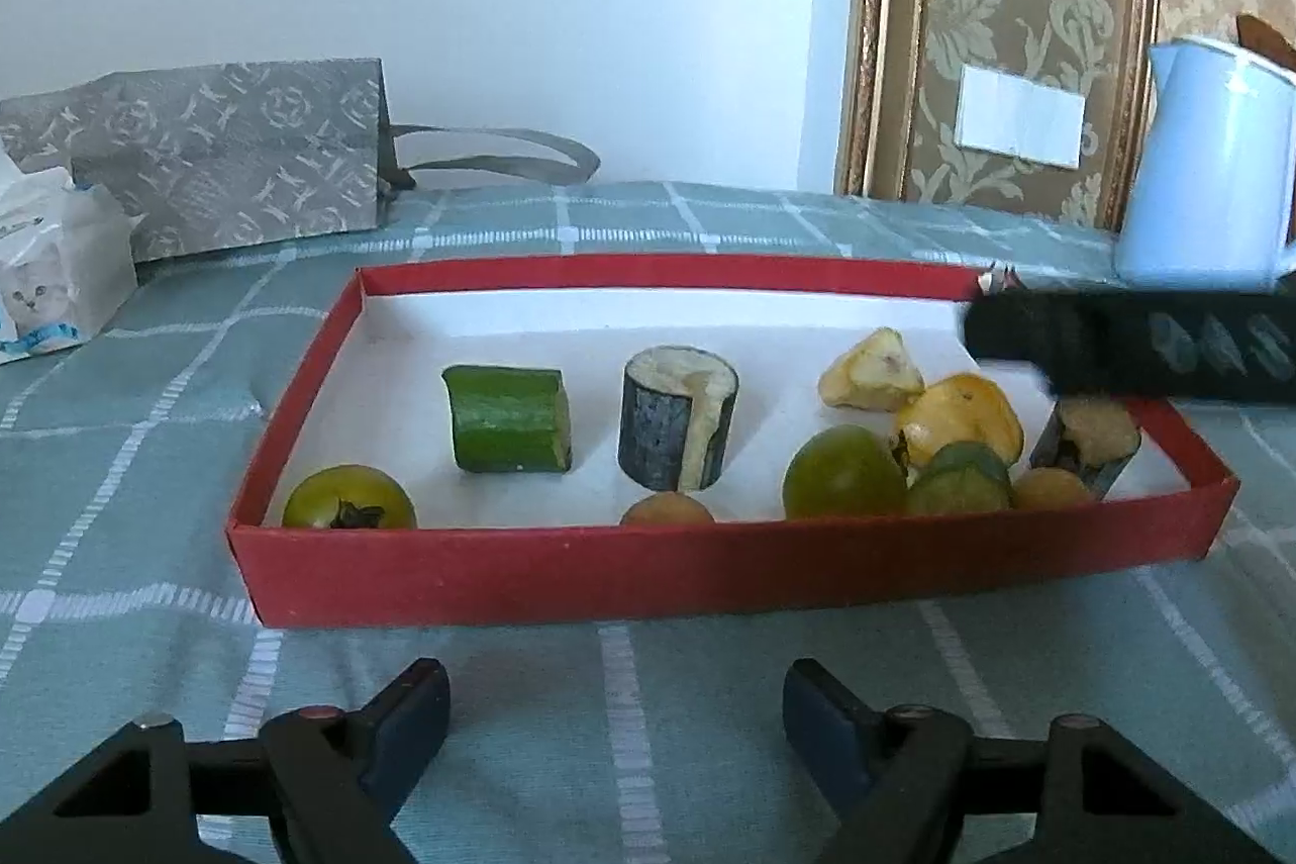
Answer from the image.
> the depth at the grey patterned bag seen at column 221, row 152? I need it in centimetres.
Somewhere near 41.2 centimetres.
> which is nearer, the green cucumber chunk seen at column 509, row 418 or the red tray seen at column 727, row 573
Looks like the red tray.
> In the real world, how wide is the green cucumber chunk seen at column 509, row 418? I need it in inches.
1.4 inches, roughly.
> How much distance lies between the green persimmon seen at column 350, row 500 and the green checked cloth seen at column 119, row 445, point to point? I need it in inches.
I'd say 6.2 inches.
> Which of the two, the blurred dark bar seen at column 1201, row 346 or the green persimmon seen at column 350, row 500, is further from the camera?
Farther: the green persimmon
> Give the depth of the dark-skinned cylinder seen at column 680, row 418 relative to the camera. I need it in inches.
About 8.7 inches.
